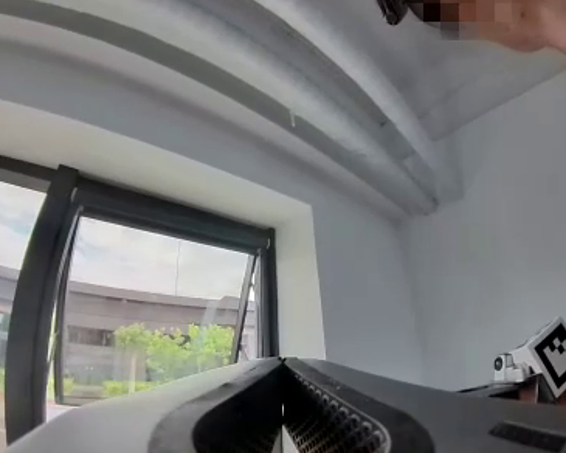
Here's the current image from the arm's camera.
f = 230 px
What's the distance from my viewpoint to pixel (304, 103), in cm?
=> About 76.2 cm from the camera.
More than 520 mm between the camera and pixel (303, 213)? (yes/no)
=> Yes
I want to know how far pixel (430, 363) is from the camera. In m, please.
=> About 1.206 m.
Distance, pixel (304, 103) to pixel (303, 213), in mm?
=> It comes to 449 mm.
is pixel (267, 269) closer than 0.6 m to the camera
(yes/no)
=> No
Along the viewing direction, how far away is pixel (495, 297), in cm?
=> About 103.0 cm from the camera.
